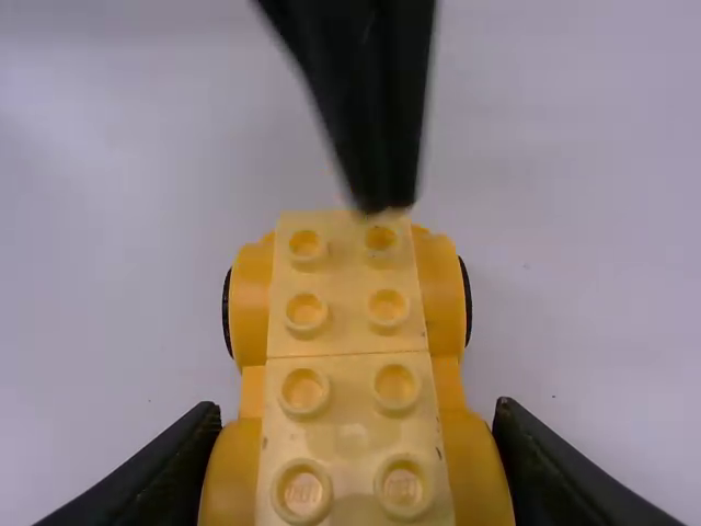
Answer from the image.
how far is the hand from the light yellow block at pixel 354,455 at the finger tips ~23 mm
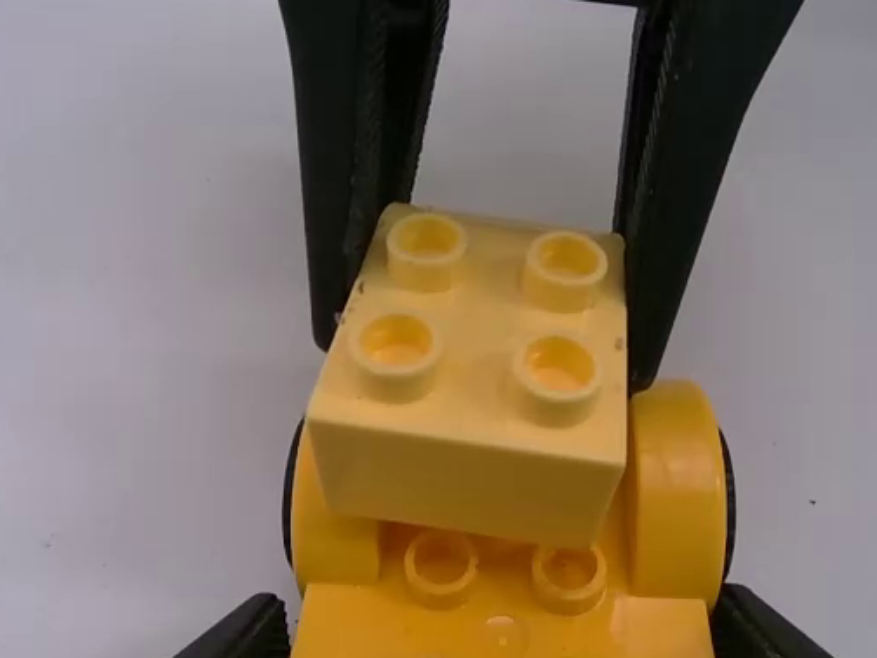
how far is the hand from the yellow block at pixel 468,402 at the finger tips ~41 mm
